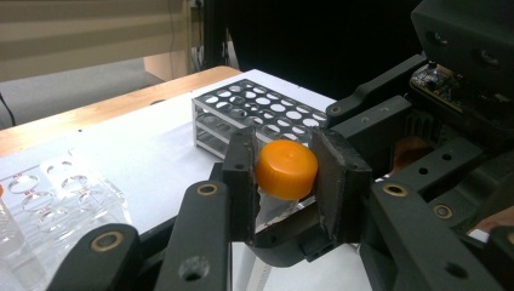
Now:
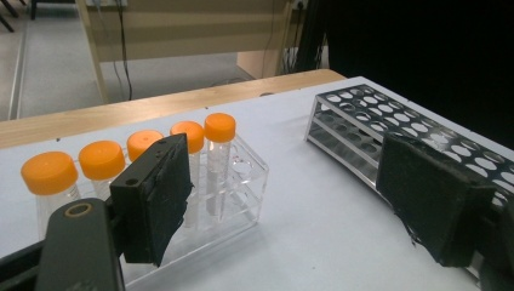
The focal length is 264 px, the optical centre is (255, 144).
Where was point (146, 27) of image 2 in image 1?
[14, 40]
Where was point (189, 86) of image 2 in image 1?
[93, 102]
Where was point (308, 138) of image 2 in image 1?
[197, 144]
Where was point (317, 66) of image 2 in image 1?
[225, 61]
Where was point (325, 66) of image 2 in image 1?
[233, 60]
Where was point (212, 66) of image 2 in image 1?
[117, 75]
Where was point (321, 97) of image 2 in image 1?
[198, 100]
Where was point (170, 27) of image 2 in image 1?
[49, 38]
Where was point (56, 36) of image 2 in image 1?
out of view
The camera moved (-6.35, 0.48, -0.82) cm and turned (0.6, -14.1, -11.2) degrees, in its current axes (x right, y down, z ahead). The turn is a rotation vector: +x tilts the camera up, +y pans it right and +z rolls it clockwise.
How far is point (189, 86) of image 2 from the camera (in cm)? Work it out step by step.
In image 1: (93, 102)
Lens distortion: small
With the camera's turn undone = (93, 102) rotated by (-0.6, 14.1, 11.2) degrees = (181, 87)
Parallax in x = 181 - 189 = -8 px, too small to triangulate
Depth ~ 192.5 cm
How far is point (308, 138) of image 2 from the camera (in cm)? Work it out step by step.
In image 1: (197, 144)
Lens distortion: small
With the camera's turn undone = (197, 144) rotated by (-0.6, 14.1, 11.2) degrees = (263, 142)
Parallax in x = 263 - 308 = -45 px
Pixels from centre = 263 - 255 = 8 px
Depth = (focal length * move right - pixels from centre * move ahead) / parallax = (264 * (-6.35) - 8 * (-0.82)) / (-45) = (-1676.4 - (-6.56)) / (-45) = -1669.84 / (-45) = 37.1 cm
